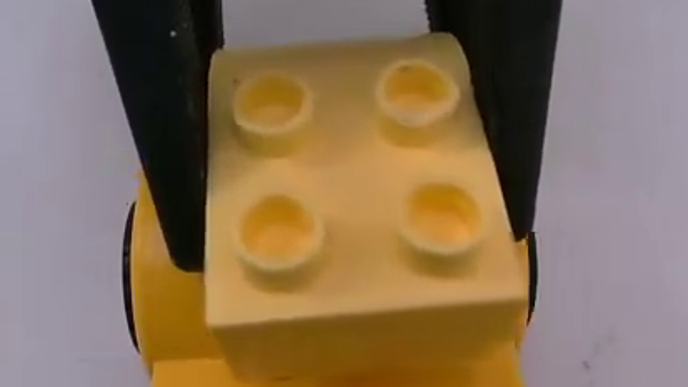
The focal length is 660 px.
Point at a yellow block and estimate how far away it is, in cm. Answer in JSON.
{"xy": [362, 251], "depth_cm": 7.0}
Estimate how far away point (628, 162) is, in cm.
14.0
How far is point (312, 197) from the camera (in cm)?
7.1
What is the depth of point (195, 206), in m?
0.074
